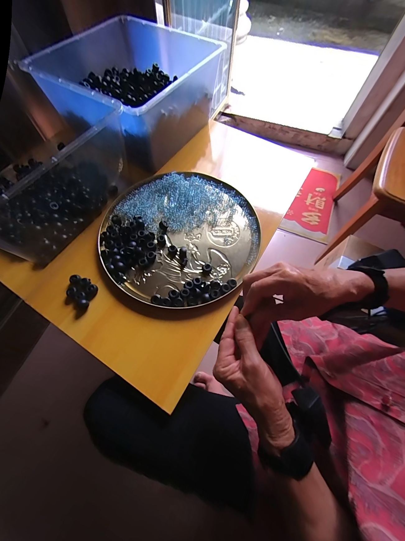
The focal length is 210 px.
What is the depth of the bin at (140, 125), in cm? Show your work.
Opposite edges: (22, 60), (170, 158)
True span: about 40.5 cm
Span in pixels = sqrt((170 - 22)^2 + (158 - 60)^2) = 178 px
Distance from the camera = focal length * true span / span in pixels = 210 * 40.5 / 178 = 47.8 cm
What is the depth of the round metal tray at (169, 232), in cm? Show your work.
Opposite edges: (97, 240), (261, 240)
True span: about 31.1 cm
Span in pixels = 261 - 97 = 164 px
Distance from the camera = focal length * true span / span in pixels = 210 * 31.1 / 164 = 39.8 cm
